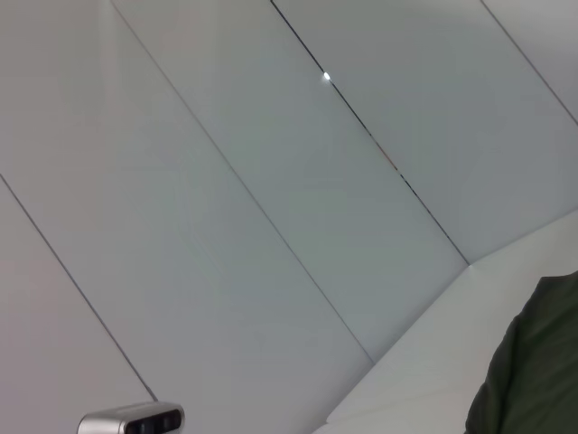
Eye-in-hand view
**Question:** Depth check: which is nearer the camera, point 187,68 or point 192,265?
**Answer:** point 192,265

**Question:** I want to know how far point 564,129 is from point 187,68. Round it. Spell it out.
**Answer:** seventy-six centimetres

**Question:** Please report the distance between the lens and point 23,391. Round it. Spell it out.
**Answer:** seventy-nine centimetres

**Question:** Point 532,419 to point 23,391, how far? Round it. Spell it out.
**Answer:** sixty-seven centimetres

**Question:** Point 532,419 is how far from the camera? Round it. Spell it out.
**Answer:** forty-eight centimetres

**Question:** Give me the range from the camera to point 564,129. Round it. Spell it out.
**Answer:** one hundred three centimetres

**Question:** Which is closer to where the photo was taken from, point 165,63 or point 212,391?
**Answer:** point 212,391

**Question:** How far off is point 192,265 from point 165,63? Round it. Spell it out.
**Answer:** forty-five centimetres

